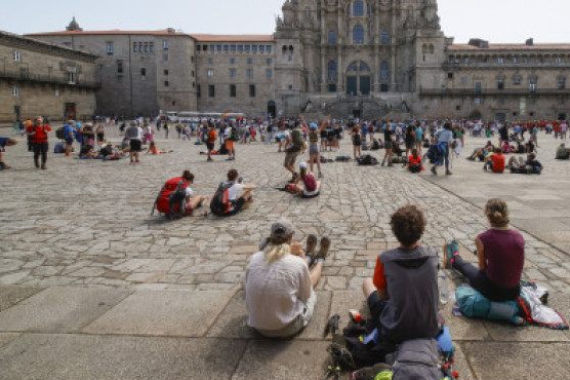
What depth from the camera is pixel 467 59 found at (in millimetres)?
49790

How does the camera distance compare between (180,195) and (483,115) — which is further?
(483,115)

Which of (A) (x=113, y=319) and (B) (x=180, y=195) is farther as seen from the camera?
(B) (x=180, y=195)

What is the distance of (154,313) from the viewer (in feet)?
13.3

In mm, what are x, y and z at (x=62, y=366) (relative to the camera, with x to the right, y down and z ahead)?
(-1634, 1295, 3366)

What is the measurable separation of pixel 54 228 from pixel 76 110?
5121 centimetres

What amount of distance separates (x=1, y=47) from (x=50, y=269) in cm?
4787

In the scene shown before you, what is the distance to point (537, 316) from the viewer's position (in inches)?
126

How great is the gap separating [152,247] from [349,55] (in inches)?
2175

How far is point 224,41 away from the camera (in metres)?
60.3

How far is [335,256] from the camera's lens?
514cm

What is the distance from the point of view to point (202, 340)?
351 centimetres

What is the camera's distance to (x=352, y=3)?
53.6m

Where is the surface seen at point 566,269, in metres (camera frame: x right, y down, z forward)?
(3.47, 0.98, 4.26)

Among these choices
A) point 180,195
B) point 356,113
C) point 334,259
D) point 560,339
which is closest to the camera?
point 560,339

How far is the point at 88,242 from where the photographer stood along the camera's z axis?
20.7 feet

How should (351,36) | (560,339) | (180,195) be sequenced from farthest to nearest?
(351,36), (180,195), (560,339)

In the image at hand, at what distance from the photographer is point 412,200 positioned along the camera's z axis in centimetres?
817

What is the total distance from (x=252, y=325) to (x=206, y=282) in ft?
4.62

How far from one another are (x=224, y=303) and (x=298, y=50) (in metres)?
51.9

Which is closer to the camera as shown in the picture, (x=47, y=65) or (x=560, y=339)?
(x=560, y=339)

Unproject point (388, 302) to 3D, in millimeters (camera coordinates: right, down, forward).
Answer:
(817, 852, 2925)

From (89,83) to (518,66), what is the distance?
193 ft
